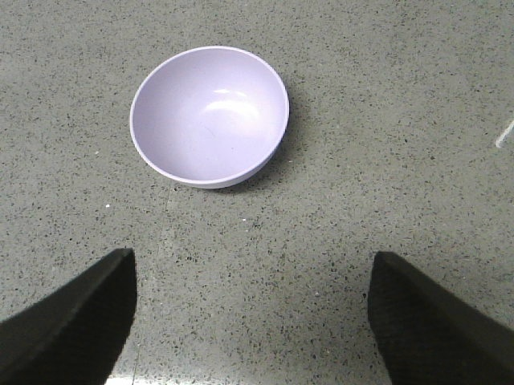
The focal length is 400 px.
[INFO] TCP advance needed to reach the bowl located at column 210, row 111 (inches): 10.8
[INFO] the bowl located at column 210, row 111 left/right of gripper: left
